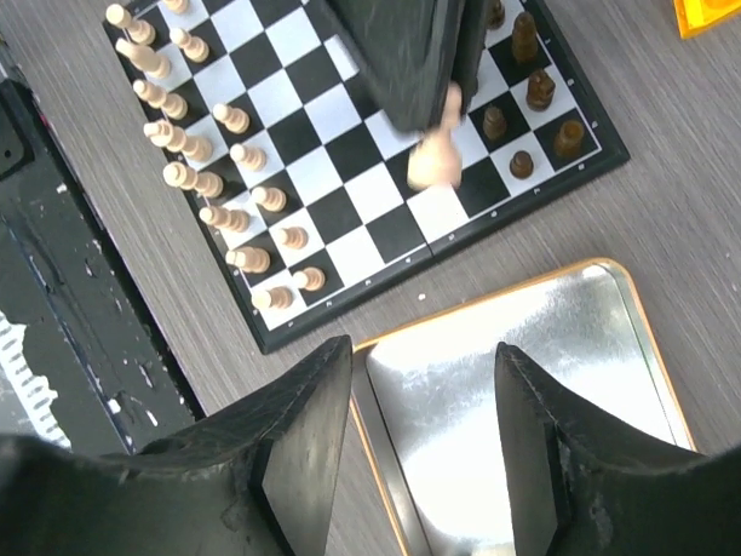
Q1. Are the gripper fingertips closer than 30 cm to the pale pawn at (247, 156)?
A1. yes

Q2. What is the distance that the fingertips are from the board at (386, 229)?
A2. approx. 219 mm

